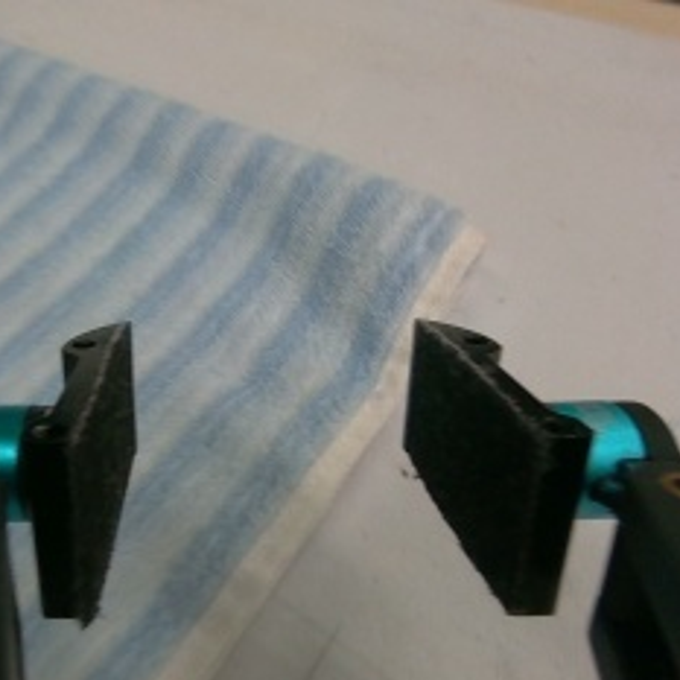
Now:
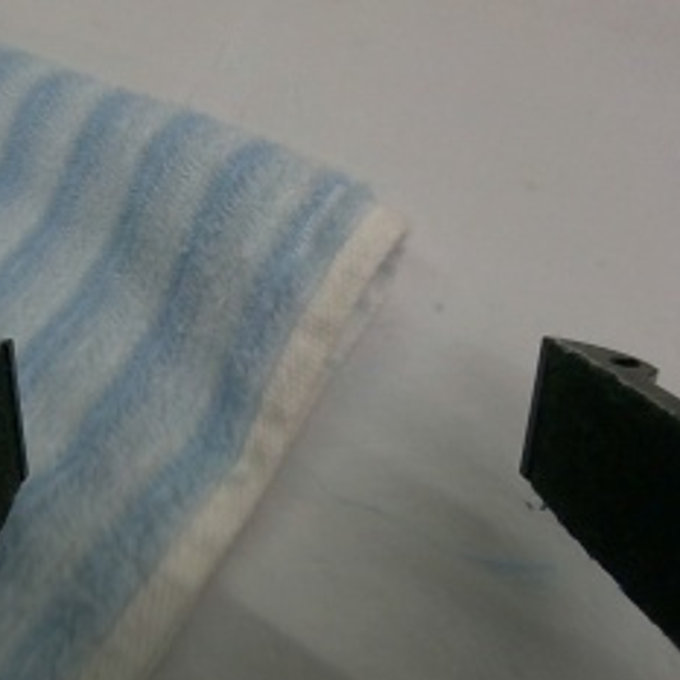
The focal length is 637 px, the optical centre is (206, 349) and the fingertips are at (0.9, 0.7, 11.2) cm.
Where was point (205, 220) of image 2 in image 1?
[347, 225]
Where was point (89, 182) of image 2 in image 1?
[250, 197]
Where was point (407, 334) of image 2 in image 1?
[478, 317]
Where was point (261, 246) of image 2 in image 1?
[391, 244]
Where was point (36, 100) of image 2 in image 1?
[207, 139]
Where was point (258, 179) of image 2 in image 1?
[386, 200]
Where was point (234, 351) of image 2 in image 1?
[373, 313]
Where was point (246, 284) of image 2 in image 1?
[381, 268]
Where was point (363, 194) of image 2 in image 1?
[458, 215]
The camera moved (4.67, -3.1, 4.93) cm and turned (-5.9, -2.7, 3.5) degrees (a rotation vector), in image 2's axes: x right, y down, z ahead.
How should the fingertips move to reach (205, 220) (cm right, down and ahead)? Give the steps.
Same point in image 1: (347, 225)
Lens distortion: small
With the camera's turn undone = (347, 225) rotated by (5.9, 2.7, -3.5) degrees = (373, 144)
Shift in x = 373 - 205 = 168 px
Pixels from centre = 373 - 206 = 167 px
Depth = (focal length * move right - pixels from centre * move ahead) / shift = (637 * 4.67 - 167 * 4.93) / 168 = (2974.79 - 823.31) / 168 = 2151.48 / 168 = 12.8 cm
Right of the camera = (x - centre x) * depth / focal length = (205 - 206) * 12.8 / 637 = 0.0 cm
Down from the camera = (y - centre y) * depth / focal length = (220 - 349) * 12.8 / 637 = -2.6 cm
Offset = (right, down, depth) - fingertips = (0.0, -2.6, 12.8) - (0.9, 0.7, 11.2) = (-0.9, -3.3, 1.6) cm
Between the fingers? no
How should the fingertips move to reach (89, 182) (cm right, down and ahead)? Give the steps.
Same point in image 1: (250, 197)
Lens distortion: small
With the camera's turn undone = (250, 197) rotated by (5.9, 2.7, -3.5) degrees = (270, 121)
Shift in x = 270 - 89 = 181 px
Pixels from centre = 270 - 206 = 64 px
Depth = (focal length * move right - pixels from centre * move ahead) / shift = (637 * 4.67 - 64 * 4.93) / 181 = (2974.79 - 315.52) / 181 = 2659.27 / 181 = 14.7 cm
Right of the camera = (x - centre x) * depth / focal length = (89 - 206) * 14.7 / 637 = -2.7 cm
Down from the camera = (y - centre y) * depth / focal length = (182 - 349) * 14.7 / 637 = -3.9 cm
Offset = (right, down, depth) - fingertips = (-2.7, -3.9, 14.7) - (0.9, 0.7, 11.2) = (-3.6, -4.6, 3.5) cm
Between the fingers? no
